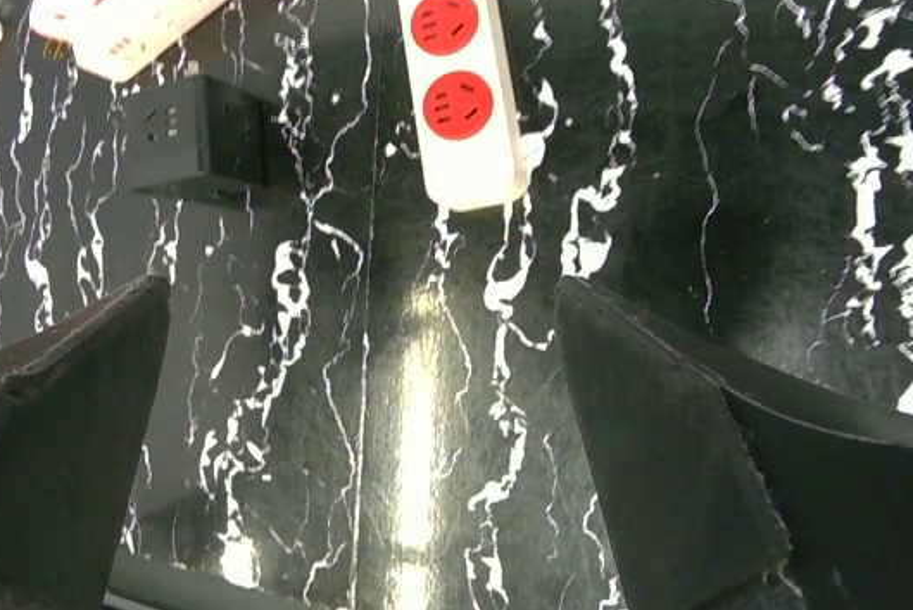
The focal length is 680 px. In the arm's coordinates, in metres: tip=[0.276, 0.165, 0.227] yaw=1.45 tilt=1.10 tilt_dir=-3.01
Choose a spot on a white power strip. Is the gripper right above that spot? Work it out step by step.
White power strip: pixel (461, 94)
Where the gripper would land: (555, 308)
Offset right in the image ≈ -0.033 m
Offset up in the image ≈ 0.106 m
Image right, in the arm's axes = (cos(yaw), sin(yaw)) = (cos(1.45), sin(1.45)) = (0.121, 0.993)
Image up, in the arm's axes = (-sin(yaw), cos(yaw)) = (-0.993, 0.121)
Move = offset right × image right + offset up × image up = -0.033 × (0.121, 0.993) + 0.106 × (-0.993, 0.121) = (-0.109, -0.020) m
Target = tip + move = (0.276, 0.165) + (-0.109, -0.020) = (0.167, 0.145) m
Distance to move = √((-0.109)² + (-0.020)²) = 0.111 m
Lined up (within 0.02 m)? 0.111 ≥ 0.02, so no
